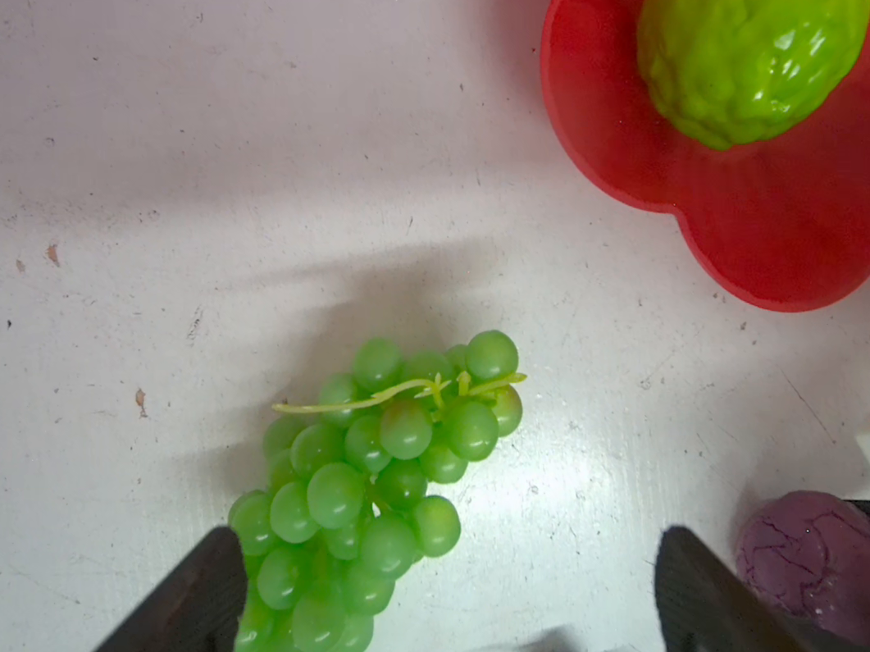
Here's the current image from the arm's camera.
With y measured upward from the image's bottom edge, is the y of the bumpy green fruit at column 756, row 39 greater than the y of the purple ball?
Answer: Yes
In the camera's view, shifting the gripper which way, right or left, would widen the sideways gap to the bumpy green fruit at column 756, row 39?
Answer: Left
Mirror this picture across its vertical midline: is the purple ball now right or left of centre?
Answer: Left
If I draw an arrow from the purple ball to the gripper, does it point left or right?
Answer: Left
